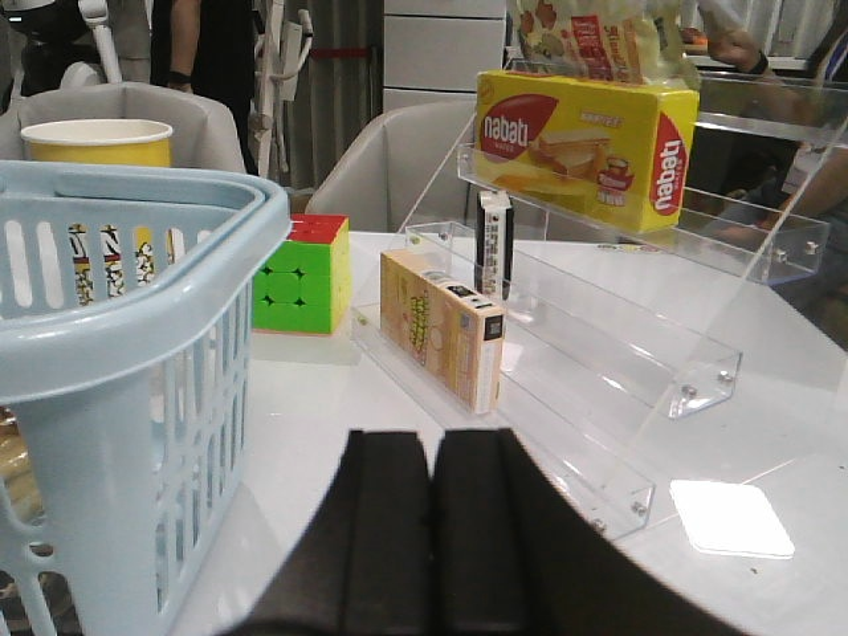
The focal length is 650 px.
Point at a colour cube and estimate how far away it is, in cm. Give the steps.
Position in the image: (302, 276)
Opposite edges: (301, 332), (306, 215)
Size in the image = sqrt((306 - 301)^2 + (332 - 215)^2) = 117 px
True size: about 11.5 cm
Distance from the camera = focal length * true size / size in the image = 650 * 11.5 / 117 = 63.9 cm
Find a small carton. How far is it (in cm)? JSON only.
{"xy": [441, 325], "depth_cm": 49.7}
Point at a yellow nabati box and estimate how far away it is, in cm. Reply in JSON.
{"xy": [583, 139], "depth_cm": 46.0}
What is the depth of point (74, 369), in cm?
18.7
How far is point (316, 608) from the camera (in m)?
0.072
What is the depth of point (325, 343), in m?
0.591
